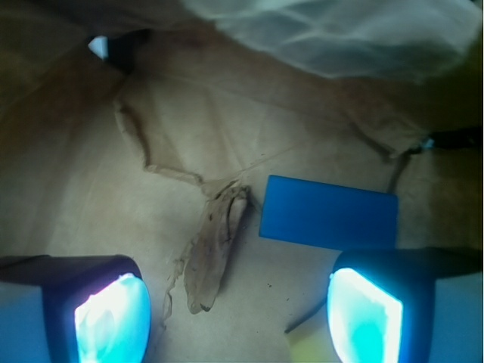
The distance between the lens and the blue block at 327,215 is 11 cm.
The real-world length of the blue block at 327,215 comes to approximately 6 cm.
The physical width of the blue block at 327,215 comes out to 3 cm.
